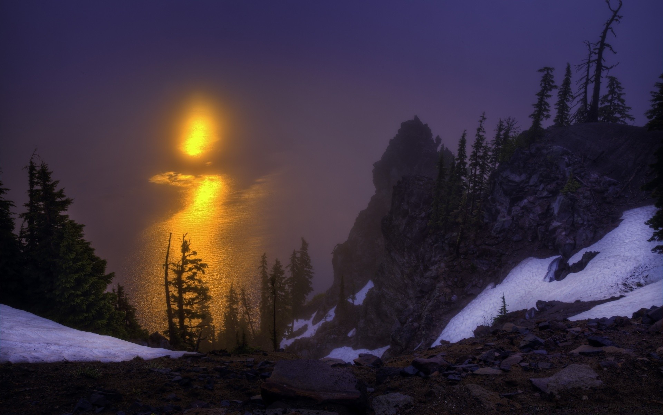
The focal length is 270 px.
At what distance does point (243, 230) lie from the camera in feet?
237

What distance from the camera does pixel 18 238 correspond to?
59.7 feet

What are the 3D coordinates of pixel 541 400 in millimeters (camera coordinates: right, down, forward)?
(4135, 3795, 5320)

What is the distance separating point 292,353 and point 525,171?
29906mm

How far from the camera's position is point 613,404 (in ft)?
16.3

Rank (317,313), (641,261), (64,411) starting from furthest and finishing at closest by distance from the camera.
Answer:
(317,313)
(641,261)
(64,411)

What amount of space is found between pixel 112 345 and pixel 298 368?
7766mm

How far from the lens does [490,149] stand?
29578 mm

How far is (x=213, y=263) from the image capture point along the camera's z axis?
54531mm

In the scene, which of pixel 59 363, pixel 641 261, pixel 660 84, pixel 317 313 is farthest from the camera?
pixel 317 313

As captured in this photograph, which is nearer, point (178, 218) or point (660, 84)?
point (660, 84)

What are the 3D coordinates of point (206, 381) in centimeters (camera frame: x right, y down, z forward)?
(-325, 453, 703)

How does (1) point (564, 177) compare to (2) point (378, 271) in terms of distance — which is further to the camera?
(2) point (378, 271)

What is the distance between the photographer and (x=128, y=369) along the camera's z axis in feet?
25.2

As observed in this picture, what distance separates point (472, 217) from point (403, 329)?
553 inches

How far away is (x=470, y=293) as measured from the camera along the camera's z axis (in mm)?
25203

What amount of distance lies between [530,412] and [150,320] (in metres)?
60.4

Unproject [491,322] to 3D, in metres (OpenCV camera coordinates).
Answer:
(11.83, 8.49, 19.98)

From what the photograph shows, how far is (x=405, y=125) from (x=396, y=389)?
79.8 meters

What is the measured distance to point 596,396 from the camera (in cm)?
526

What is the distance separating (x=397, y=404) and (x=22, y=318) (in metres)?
13.8

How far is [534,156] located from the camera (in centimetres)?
2962
